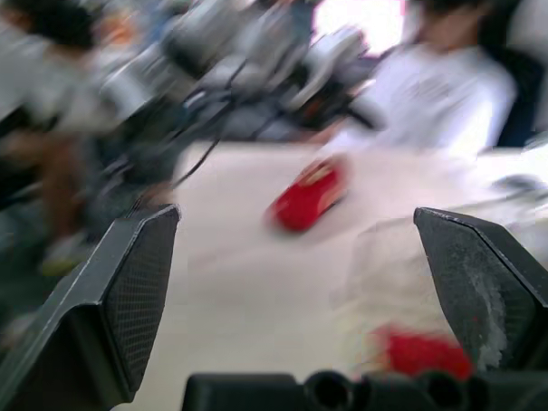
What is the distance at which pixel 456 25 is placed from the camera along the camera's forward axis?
0.890m

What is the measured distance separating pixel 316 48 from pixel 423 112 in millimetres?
560

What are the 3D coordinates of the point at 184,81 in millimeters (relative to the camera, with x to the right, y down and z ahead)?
(-99, -137, 384)

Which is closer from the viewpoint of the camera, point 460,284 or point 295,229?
point 460,284

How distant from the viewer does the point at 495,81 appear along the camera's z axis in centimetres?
83.4

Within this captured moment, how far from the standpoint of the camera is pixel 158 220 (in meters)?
0.085

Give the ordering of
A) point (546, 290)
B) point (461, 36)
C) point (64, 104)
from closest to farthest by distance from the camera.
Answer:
point (546, 290) → point (64, 104) → point (461, 36)

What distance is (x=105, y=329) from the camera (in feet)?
0.198

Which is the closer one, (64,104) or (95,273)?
(95,273)

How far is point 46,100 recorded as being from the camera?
35.0 cm

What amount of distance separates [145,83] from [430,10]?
842mm

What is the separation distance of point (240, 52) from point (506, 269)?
0.377 metres

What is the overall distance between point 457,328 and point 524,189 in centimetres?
65.8

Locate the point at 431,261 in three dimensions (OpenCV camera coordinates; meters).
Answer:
(0.042, 0.015, 0.093)

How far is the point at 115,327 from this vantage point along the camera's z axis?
0.062 meters

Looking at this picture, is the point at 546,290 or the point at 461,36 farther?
the point at 461,36

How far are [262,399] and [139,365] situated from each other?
1.64 inches

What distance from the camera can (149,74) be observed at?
37.3cm

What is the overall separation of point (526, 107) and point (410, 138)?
31.3 centimetres

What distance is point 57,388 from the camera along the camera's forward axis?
0.181 feet

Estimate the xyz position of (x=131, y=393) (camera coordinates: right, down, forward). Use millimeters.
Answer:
(-28, 37, 69)

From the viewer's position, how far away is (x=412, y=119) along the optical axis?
899mm

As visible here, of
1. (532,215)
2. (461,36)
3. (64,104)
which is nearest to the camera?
(64,104)
